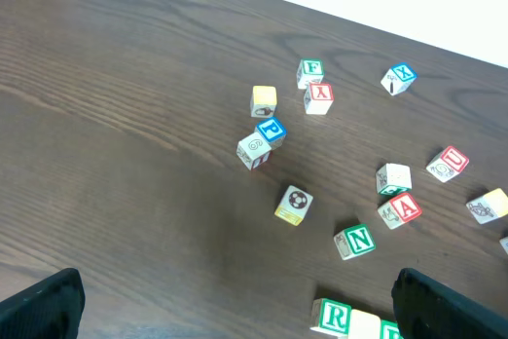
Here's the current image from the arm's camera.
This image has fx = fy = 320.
Would a block dropped immediately to the image-left of the plain-sided block @ <392, 174> crowd the space between the plain-sided block @ <392, 174> and the pale wooden cube @ <295, 204>?
yes

Trimming the image upward from its lower edge, which of the pale block @ <265, 93> or the pale wooden cube @ <295, 204> is the first to be trimmed off?
the pale wooden cube

If the wrist camera were remounted upside down, on which side of the plain-sided block @ <392, 174> would the gripper show up in its photos, left or right?
right

Coming at the pale wooden cube @ <295, 204> from the side nearest the gripper: is that from the right or left in the image?
left

